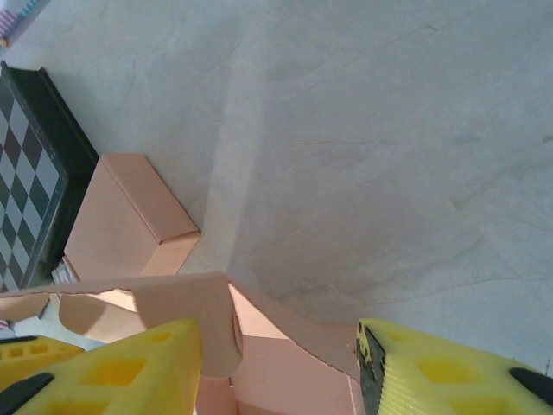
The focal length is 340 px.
- Drag the box near <133, 231> horizontally toward the nearest side edge of the frame. Which of its sides is at the front, left or right?
= left
- To get the box near <133, 231> out of the picture by the longest sideways route, do I slide it right or left?
= right
- To keep a napkin apart from the checkerboard near <41, 194>, which side of the photo, right or left, should it be placed on?
= right
